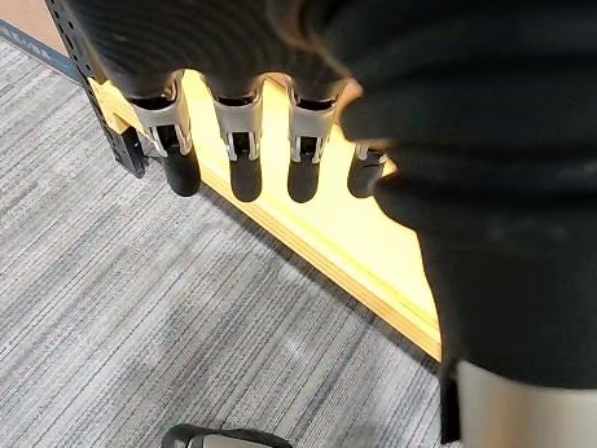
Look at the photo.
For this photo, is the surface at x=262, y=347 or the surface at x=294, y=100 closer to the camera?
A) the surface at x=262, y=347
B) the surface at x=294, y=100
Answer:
B
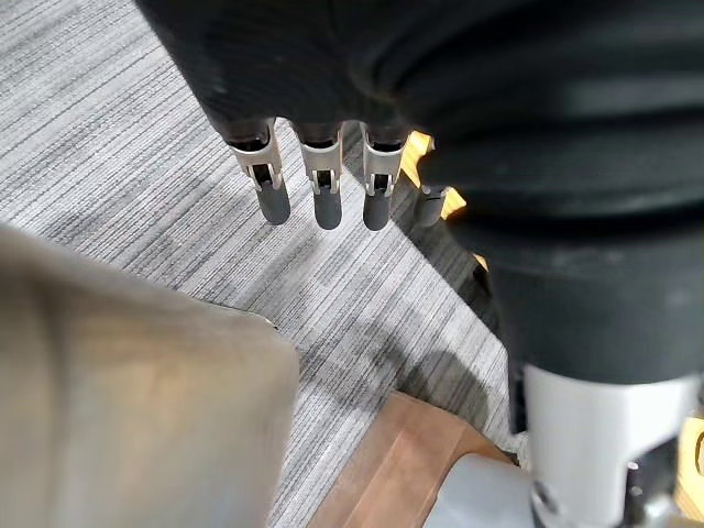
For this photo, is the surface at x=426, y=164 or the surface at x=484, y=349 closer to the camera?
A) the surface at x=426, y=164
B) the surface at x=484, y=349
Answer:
A
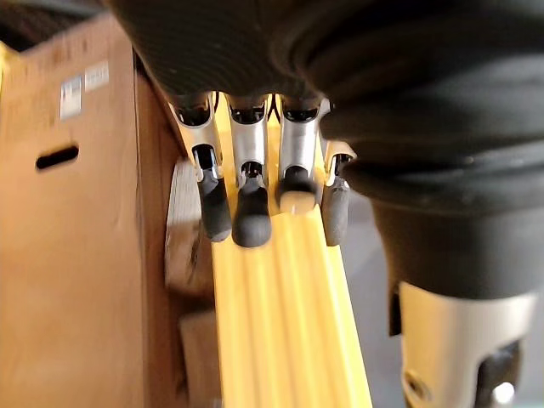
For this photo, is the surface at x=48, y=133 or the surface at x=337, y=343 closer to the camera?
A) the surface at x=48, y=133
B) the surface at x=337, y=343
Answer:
B
